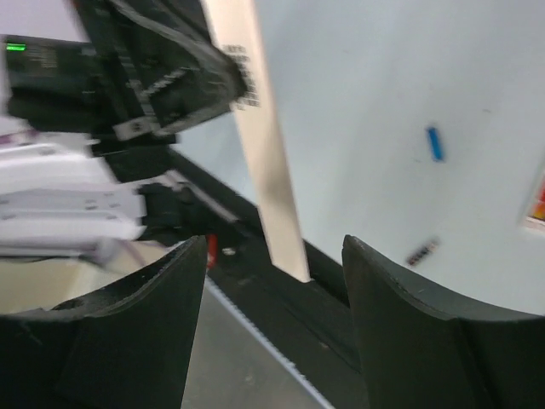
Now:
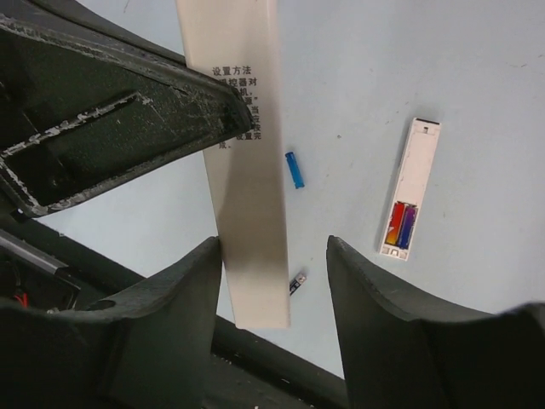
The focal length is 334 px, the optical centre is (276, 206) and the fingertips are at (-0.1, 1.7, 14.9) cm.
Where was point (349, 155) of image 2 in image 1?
[497, 129]
